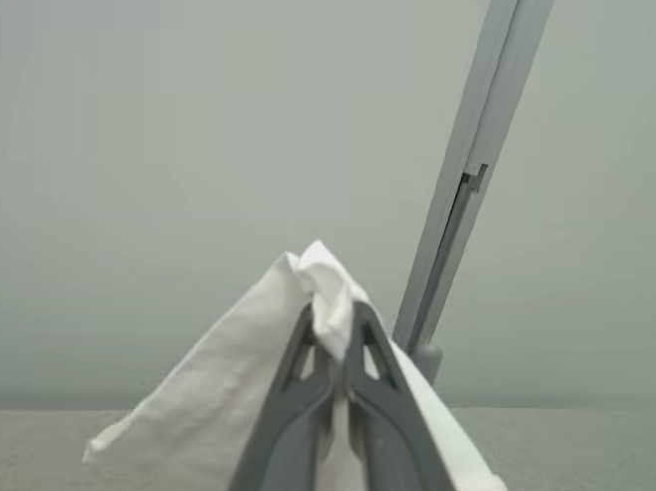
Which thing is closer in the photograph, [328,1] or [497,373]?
[328,1]

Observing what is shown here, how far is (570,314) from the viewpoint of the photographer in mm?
548

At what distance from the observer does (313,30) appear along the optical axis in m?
0.34

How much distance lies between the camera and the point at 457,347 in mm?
536

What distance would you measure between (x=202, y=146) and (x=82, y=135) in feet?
0.27

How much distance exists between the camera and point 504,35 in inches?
15.09

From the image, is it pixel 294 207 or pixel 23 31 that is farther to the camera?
pixel 294 207

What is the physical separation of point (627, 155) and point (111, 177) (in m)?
0.47

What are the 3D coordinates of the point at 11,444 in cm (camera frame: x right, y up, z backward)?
(-17.0, -10.7, -26.2)

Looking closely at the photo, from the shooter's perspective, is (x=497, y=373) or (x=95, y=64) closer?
(x=95, y=64)

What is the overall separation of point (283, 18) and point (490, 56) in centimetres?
17.2

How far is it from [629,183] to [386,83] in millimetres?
285

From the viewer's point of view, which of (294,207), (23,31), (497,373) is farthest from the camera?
(497,373)

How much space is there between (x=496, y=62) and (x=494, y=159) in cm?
8.6

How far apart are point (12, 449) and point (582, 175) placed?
49.4 cm

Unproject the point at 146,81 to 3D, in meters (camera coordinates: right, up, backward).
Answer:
(-0.124, 0.112, -0.336)

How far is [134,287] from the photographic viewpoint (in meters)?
0.42

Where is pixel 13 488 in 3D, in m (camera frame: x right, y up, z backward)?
(-0.153, -0.119, -0.238)

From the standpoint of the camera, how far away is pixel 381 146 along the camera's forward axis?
0.41 metres

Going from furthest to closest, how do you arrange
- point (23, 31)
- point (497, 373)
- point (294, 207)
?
1. point (497, 373)
2. point (294, 207)
3. point (23, 31)

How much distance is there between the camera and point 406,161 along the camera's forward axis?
0.42m

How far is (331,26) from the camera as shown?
0.34m

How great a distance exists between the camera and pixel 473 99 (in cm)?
40.7
